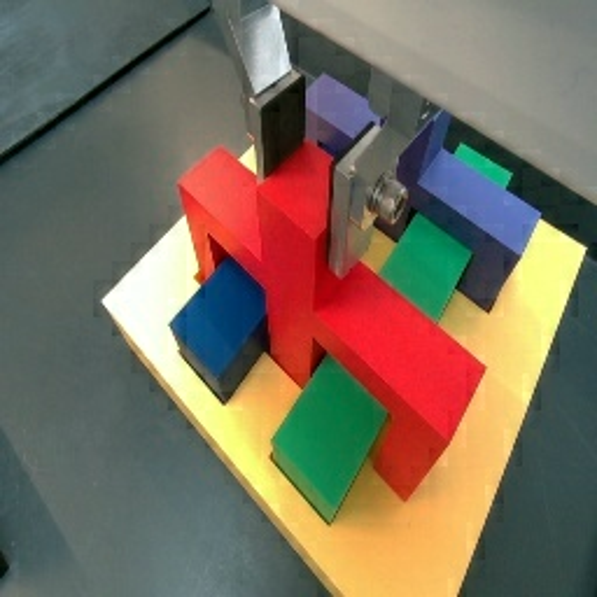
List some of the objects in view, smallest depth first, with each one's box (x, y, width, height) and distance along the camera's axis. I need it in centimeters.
green block: [273, 357, 114, 165]; 16.7 cm
yellow board: [103, 219, 482, 378]; 17.4 cm
blue block: [170, 259, 98, 142]; 19.1 cm
blue block: [396, 112, 145, 198]; 20.0 cm
green block: [380, 215, 91, 107]; 20.7 cm
green block: [455, 145, 58, 44]; 23.5 cm
purple block: [305, 75, 75, 81]; 24.0 cm

